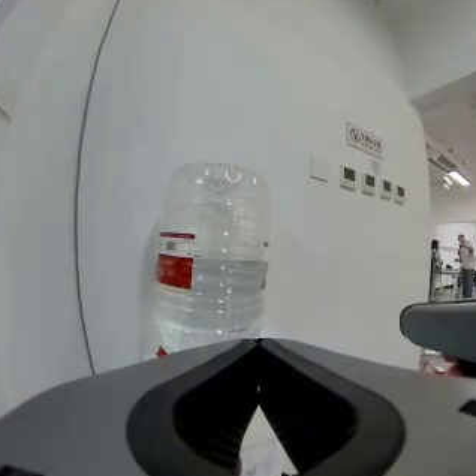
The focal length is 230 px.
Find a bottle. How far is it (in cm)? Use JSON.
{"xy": [210, 259], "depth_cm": 41.6}
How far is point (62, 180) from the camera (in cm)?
48.1
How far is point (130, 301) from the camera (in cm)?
54.3
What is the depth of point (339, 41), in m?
1.011
